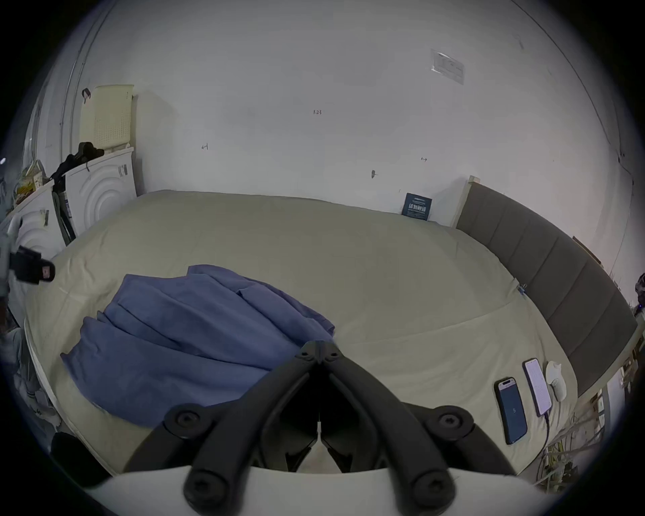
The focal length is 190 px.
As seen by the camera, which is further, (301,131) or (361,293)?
(301,131)

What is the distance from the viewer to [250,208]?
770 millimetres

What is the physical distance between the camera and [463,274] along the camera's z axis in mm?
515

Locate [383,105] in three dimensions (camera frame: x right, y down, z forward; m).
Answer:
(0.304, -0.767, 0.728)

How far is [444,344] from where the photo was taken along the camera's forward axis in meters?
0.306

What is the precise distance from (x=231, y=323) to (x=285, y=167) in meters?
0.901

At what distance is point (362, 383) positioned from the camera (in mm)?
64

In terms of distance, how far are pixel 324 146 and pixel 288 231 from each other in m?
0.555

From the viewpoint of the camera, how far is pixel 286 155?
2.927ft

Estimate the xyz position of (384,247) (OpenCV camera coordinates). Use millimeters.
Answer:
(203, -38, 608)

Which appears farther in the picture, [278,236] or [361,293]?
[278,236]

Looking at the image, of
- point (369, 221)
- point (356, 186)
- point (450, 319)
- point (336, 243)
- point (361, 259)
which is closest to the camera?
point (450, 319)

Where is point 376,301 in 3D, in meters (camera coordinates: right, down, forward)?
(0.115, 0.091, 0.393)

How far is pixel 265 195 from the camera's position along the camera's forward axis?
1.006 meters

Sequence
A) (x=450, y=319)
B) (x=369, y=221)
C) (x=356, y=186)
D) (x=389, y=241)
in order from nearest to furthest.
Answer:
1. (x=450, y=319)
2. (x=389, y=241)
3. (x=369, y=221)
4. (x=356, y=186)

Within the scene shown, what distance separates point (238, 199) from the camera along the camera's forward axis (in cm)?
87.5

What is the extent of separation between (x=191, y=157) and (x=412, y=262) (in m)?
1.285

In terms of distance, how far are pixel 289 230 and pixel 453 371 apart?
23.14 inches

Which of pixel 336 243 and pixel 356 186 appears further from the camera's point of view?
pixel 356 186

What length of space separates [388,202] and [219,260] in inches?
36.09

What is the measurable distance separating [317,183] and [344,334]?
2.774 feet

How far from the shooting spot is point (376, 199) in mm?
1010

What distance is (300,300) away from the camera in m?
0.368
